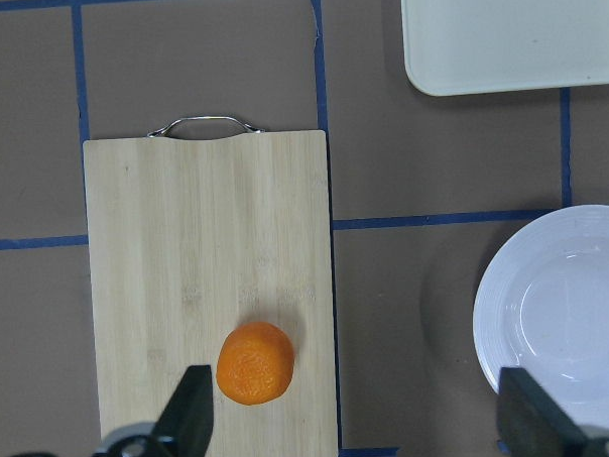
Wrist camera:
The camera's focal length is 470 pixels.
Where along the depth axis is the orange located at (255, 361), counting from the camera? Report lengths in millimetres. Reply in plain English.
406 millimeters, roughly.

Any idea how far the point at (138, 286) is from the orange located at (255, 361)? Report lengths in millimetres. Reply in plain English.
Just about 152 millimeters.

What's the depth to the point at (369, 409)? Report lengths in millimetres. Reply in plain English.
Its depth is about 484 millimeters.

